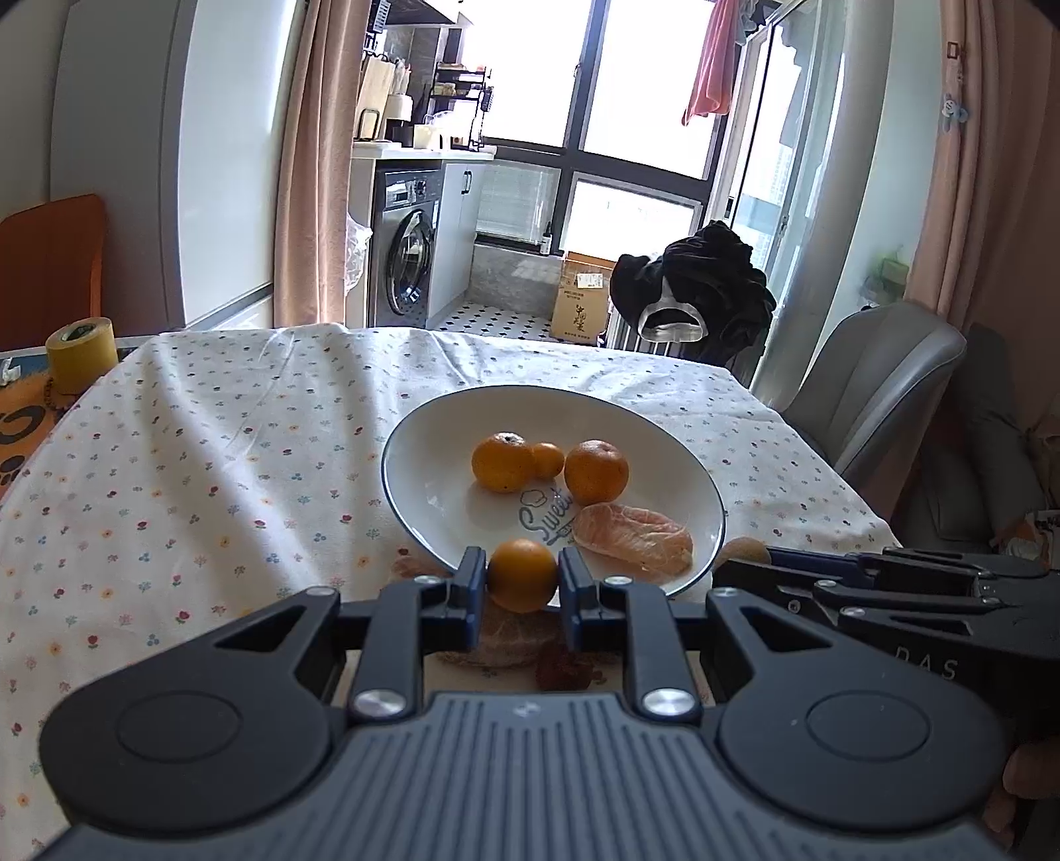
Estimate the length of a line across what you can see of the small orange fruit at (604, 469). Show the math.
Actual size ≈ 4.1 cm
Edges: (564, 476), (628, 466)
Size in pixels = √((628 - 564)² + (476 - 466)²) = 65 px
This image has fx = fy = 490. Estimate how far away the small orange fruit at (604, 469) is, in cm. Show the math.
Distance from the camera = focal length × actual size / size in pixels = 490 × 4.1 / 65 = 30.9 cm
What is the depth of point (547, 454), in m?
0.32
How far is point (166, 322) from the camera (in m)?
0.78
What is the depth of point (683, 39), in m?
1.91
